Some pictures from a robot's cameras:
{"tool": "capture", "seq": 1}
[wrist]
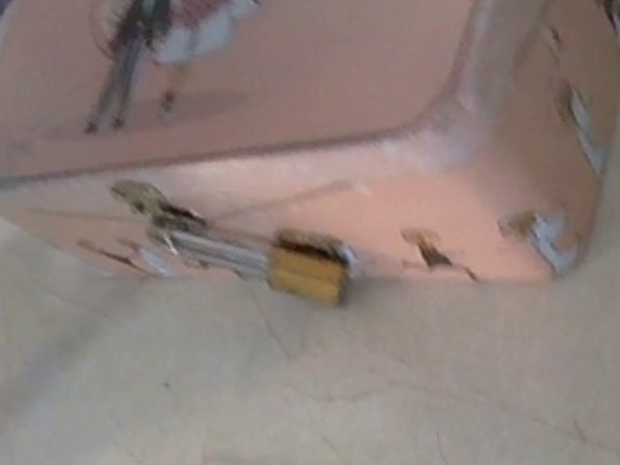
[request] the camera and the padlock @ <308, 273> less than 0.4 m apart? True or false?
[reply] true
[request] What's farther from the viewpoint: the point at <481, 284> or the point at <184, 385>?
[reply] the point at <184, 385>
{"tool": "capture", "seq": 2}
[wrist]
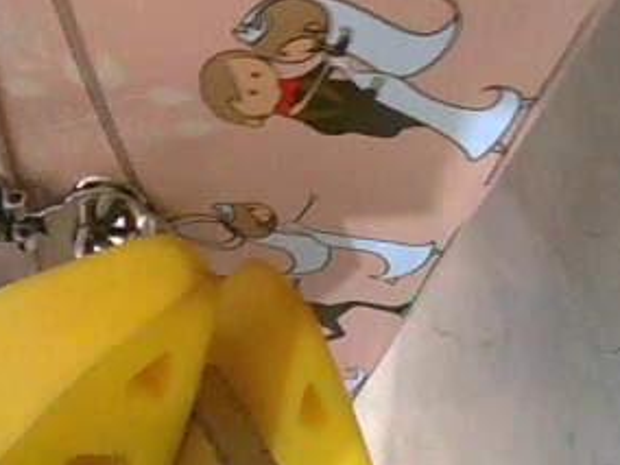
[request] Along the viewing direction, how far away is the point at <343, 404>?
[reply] 0.108 m
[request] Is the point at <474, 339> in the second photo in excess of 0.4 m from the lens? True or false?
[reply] false
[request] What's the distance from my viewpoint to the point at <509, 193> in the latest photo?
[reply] 0.246 m
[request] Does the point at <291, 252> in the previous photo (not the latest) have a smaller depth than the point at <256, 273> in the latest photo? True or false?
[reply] false
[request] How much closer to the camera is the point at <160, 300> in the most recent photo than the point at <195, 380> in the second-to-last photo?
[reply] 0.246 m
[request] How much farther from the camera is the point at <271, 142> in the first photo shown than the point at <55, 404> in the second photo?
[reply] 0.155 m
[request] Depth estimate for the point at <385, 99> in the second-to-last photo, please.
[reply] 0.220 m
